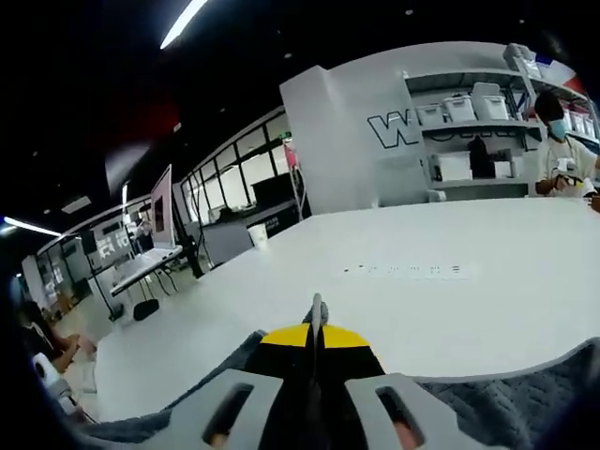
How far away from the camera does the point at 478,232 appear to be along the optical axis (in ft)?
1.254

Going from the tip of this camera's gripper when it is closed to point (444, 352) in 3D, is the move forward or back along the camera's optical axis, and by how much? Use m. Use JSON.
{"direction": "forward", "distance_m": 0.026}

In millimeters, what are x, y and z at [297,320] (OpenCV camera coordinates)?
(-24, 134, 292)

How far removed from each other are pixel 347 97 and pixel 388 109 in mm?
591

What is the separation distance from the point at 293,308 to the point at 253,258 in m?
0.369

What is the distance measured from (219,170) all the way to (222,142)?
79.6cm

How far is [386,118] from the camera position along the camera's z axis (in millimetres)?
2110

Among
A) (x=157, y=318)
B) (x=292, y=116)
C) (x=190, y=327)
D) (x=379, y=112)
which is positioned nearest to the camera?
(x=190, y=327)

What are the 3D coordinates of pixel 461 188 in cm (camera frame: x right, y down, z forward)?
(162.7, -50.6, 167.6)

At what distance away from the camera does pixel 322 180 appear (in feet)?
8.574

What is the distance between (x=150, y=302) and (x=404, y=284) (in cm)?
63.8

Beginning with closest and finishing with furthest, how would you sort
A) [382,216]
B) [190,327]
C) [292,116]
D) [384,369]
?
[384,369] < [190,327] < [382,216] < [292,116]

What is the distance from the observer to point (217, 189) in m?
4.842

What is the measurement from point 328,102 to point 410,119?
107.6 cm

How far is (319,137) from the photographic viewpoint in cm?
241.6

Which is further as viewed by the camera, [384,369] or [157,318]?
[157,318]

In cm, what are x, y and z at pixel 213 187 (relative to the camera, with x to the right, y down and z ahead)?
(-275.7, -131.3, 490.4)

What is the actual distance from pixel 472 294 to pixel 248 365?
30.4 centimetres

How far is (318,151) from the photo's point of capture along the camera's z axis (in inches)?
98.06

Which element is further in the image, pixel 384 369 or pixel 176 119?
pixel 176 119

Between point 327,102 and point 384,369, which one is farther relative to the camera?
point 327,102

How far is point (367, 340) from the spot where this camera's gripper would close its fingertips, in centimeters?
13.0

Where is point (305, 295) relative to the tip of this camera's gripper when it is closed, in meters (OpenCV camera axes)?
(-0.025, 0.057, 0.229)

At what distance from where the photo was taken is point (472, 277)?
248 millimetres

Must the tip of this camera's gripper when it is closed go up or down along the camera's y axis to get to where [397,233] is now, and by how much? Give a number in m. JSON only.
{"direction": "up", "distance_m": 0.059}

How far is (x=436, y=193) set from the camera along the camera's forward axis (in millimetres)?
1341

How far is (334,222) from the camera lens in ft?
2.774
